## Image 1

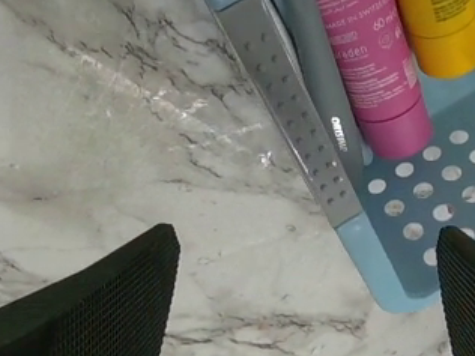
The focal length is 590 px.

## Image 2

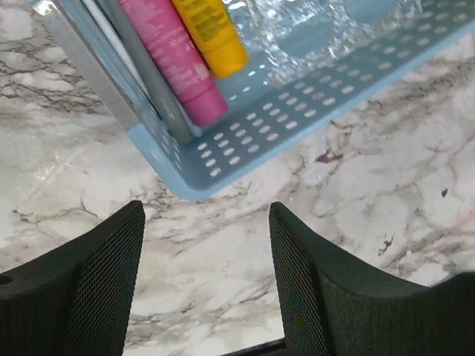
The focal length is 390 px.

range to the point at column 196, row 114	280mm.
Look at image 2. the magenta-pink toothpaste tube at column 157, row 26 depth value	253mm.
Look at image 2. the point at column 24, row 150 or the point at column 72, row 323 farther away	The point at column 24, row 150.
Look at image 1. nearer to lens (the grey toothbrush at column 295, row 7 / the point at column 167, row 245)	The point at column 167, row 245.
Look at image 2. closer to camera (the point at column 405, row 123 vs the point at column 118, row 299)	The point at column 118, row 299.
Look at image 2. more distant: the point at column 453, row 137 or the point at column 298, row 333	The point at column 453, row 137.
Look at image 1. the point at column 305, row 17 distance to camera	203mm.
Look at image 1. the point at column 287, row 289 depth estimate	316mm.
